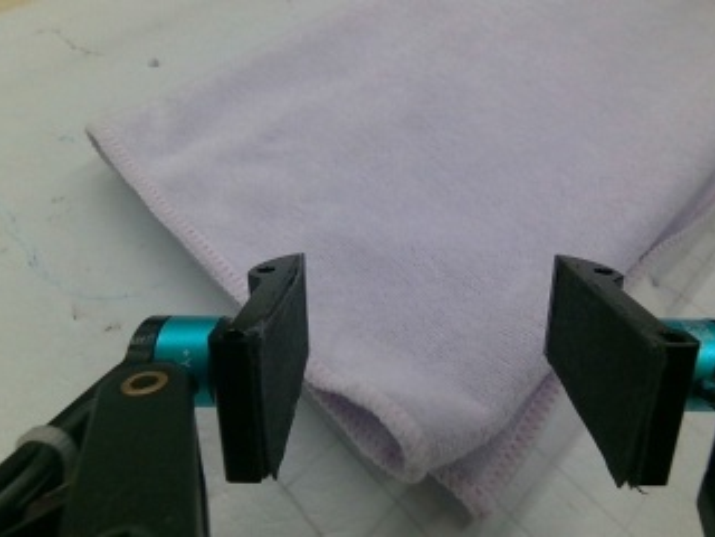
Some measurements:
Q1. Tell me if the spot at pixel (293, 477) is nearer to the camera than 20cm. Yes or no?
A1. Yes

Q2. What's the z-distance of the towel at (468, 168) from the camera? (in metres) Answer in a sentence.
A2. The towel at (468, 168) sits 0.186m from the camera.

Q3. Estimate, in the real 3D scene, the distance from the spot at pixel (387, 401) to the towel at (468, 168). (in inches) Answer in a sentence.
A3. The segment joining the spot at pixel (387, 401) and the towel at (468, 168) has a length of 4.2in.

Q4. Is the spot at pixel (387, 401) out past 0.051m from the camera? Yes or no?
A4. Yes

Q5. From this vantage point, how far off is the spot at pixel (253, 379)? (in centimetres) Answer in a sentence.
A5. From the lens, the spot at pixel (253, 379) is about 7.2cm away.

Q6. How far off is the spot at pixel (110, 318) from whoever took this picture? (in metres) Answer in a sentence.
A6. The camera is separated from the spot at pixel (110, 318) by 0.164m.

